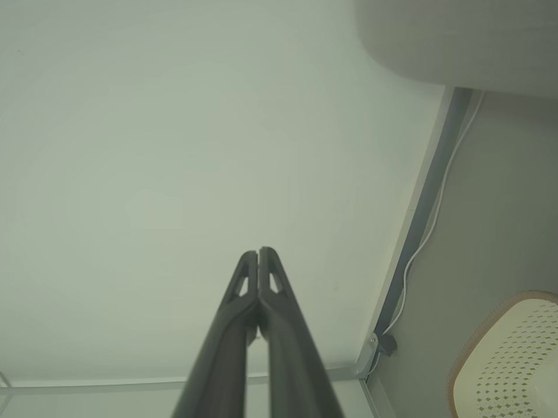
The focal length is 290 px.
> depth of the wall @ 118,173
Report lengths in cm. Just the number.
60.4
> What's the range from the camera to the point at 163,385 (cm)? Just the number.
89.8
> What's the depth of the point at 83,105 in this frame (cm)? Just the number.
53.9
